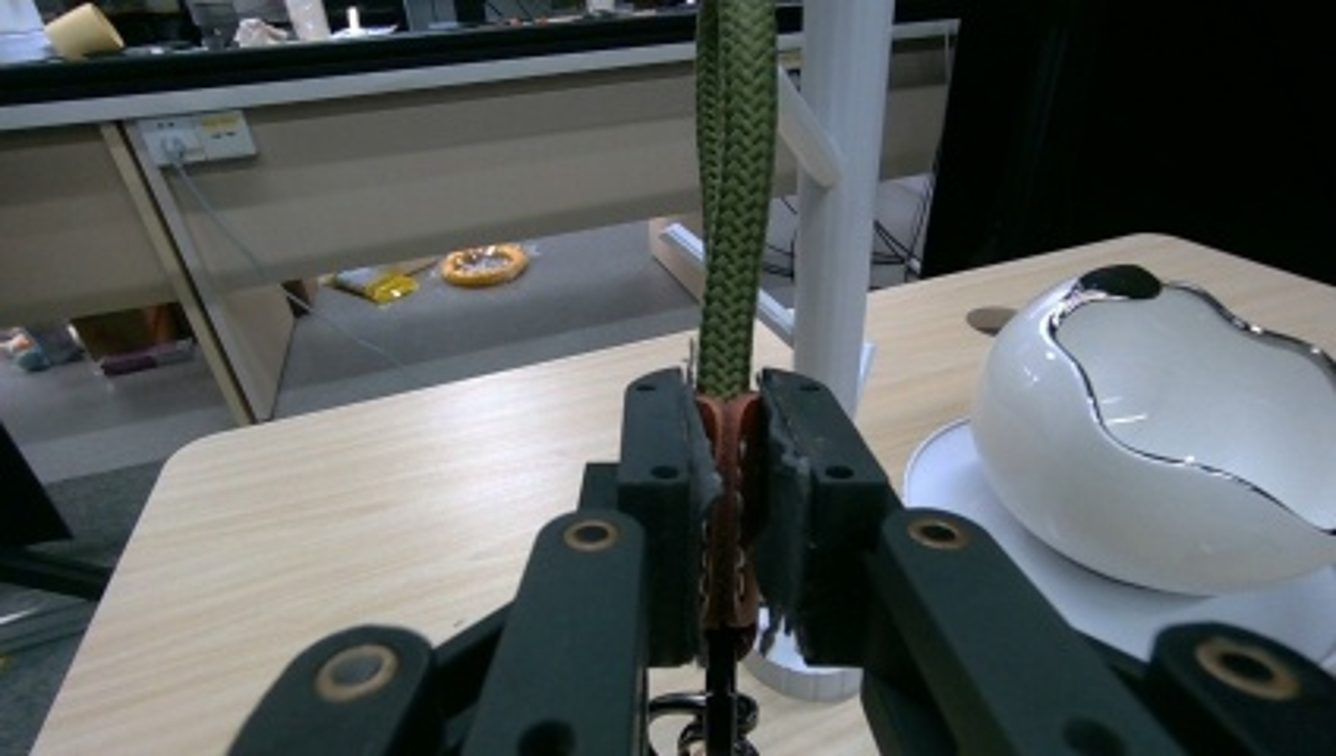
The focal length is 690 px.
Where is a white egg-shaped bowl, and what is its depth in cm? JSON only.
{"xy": [1151, 411], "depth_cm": 30.3}
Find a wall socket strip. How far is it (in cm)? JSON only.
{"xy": [206, 137], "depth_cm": 122.8}
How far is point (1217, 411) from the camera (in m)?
0.291
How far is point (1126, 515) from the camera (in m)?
0.226
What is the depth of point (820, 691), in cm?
24.4
